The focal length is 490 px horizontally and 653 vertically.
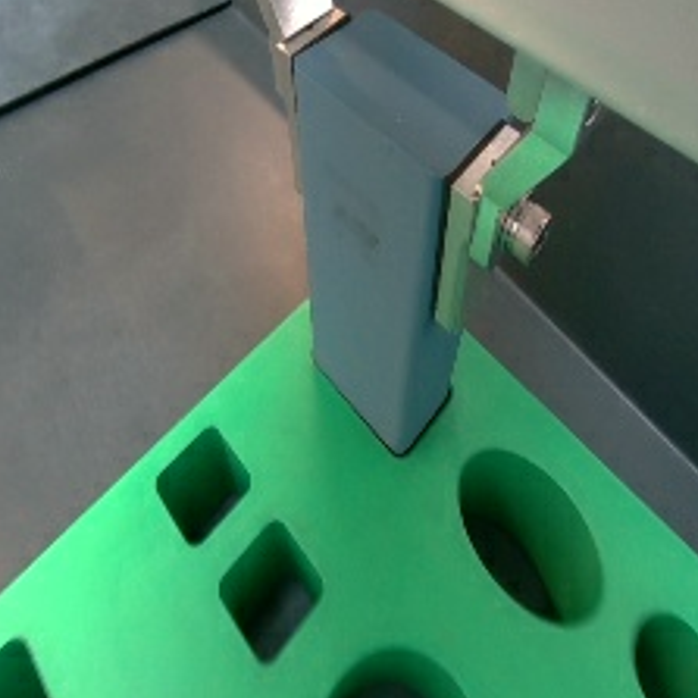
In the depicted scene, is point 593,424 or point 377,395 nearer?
point 377,395

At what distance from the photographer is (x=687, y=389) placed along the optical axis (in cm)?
23.0

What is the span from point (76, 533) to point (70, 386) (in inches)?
4.09

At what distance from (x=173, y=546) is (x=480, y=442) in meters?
0.115

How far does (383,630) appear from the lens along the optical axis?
6.26 inches

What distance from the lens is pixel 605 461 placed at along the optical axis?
239mm

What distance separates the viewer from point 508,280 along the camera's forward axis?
0.290 m

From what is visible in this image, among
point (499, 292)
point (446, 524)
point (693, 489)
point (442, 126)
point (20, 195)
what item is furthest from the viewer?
point (20, 195)

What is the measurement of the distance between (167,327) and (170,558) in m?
0.129

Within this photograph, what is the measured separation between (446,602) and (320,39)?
136 mm

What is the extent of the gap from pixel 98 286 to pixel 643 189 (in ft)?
0.956

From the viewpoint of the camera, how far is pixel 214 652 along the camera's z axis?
0.156m

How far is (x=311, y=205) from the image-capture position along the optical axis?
14.7cm

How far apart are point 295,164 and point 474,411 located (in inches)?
4.03

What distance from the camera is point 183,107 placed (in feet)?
1.192

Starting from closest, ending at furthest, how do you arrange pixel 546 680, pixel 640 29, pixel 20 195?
pixel 640 29 < pixel 546 680 < pixel 20 195

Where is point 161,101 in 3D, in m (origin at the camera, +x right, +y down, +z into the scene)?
(-0.142, -0.141, 0.367)

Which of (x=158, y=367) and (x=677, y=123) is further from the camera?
(x=158, y=367)

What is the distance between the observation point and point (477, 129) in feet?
0.370

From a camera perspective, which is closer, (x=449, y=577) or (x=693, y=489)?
(x=449, y=577)

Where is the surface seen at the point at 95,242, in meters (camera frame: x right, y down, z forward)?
(-0.157, -0.049, 0.302)

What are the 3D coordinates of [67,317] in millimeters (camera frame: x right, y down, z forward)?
(-159, -13, 277)

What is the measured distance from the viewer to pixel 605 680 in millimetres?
152
